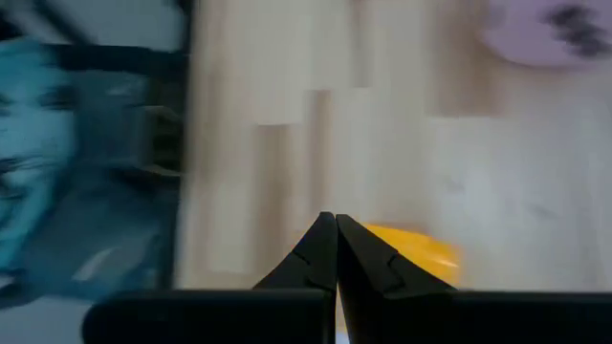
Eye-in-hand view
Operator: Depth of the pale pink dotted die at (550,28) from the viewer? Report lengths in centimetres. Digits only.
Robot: 21.7
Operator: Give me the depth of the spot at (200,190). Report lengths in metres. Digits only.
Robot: 0.236
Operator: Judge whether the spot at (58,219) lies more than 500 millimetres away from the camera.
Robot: No.
